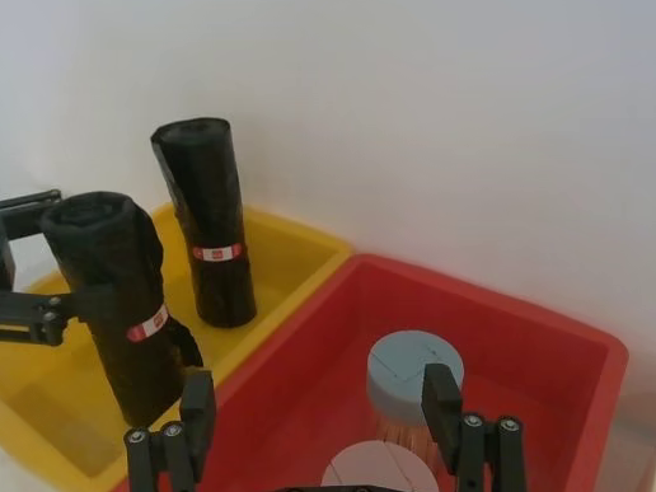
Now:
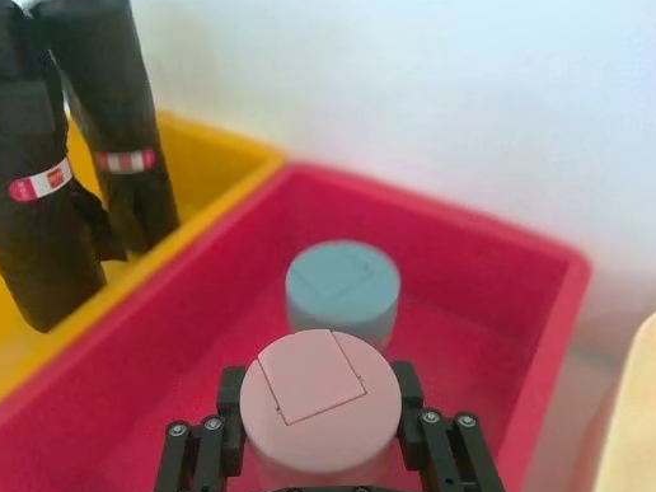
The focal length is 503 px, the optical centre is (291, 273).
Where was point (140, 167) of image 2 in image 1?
[229, 256]
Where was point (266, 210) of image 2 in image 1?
[338, 295]
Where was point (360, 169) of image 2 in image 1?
[419, 260]
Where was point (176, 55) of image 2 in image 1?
[258, 162]
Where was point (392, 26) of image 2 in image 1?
[449, 152]
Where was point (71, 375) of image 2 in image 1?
hidden
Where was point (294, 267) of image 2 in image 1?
[372, 352]
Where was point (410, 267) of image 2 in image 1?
[464, 346]
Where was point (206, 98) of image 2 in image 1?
[282, 196]
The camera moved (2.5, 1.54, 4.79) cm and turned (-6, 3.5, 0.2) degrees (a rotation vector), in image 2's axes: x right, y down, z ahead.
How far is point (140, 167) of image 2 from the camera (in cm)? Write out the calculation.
Match in image 1: (229, 256)
Lens distortion: small
With the camera's turn undone = (229, 256) rotated by (6, -3.5, -0.2) degrees = (197, 203)
Parallax in x = 197 - 140 = 57 px
Pixels from centre = 197 - 291 = -94 px
Depth = (focal length * move right - pixels from centre * move ahead) / parallax = (503 * 2.5 - (-94) * 4.79) / 57 = (1257.5 - (-450.26)) / 57 = 1707.76 / 57 = 30.0 cm
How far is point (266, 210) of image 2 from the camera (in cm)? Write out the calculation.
Match in image 1: (338, 295)
Lens distortion: small
With the camera's turn undone = (338, 295) rotated by (6, -3.5, -0.2) degrees = (307, 242)
Parallax in x = 307 - 266 = 41 px
Pixels from centre = 307 - 291 = 16 px
Depth = (focal length * move right - pixels from centre * move ahead) / parallax = (503 * 2.5 - 16 * 4.79) / 41 = (1257.5 - 76.64) / 41 = 1180.86 / 41 = 28.8 cm
